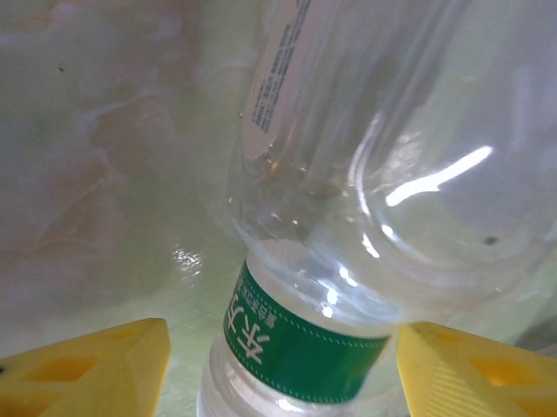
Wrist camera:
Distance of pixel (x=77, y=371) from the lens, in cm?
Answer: 6.9 centimeters
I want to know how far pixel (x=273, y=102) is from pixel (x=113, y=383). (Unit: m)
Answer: 0.074 meters
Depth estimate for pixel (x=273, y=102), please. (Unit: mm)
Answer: 91 millimeters
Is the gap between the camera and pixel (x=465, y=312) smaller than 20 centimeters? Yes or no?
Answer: yes
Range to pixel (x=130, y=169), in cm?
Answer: 9.0 centimeters
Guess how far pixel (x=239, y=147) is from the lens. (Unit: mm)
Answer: 94 millimeters
